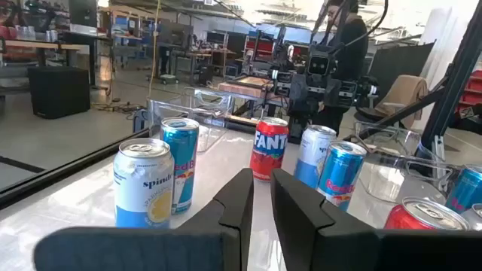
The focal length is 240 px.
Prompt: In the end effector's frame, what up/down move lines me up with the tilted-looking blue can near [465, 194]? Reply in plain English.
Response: The TCP, moving up or down in the gripper frame to center on the tilted-looking blue can near [465, 194], needs to go 13.9 cm down.

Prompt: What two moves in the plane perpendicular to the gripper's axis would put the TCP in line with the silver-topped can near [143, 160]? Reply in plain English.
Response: The sideways and vertical offset from the gripper's axis to the silver-topped can near [143, 160] is 11.6 cm left and 5.6 cm down.

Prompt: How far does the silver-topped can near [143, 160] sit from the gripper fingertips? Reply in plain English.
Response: From the end effector fingertips to the silver-topped can near [143, 160] it is 18.8 cm.

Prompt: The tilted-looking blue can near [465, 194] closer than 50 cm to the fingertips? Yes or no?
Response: Yes

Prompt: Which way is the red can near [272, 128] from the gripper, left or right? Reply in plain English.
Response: Aligning the TCP with the red can near [272, 128] requires a shift to the right.

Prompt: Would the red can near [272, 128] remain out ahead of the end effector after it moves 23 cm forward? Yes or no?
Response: Yes

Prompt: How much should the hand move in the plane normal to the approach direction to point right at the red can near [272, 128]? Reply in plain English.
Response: The sideways and vertical offset from the gripper's axis to the red can near [272, 128] is 4.5 cm right and 8.6 cm down.

